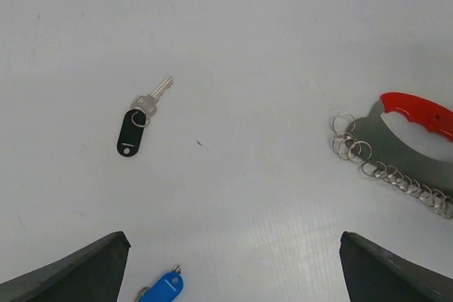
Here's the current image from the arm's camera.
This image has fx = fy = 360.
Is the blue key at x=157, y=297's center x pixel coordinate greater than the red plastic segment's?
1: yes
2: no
2
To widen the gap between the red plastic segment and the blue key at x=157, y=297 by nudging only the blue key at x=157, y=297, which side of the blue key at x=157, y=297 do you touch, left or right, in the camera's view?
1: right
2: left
1
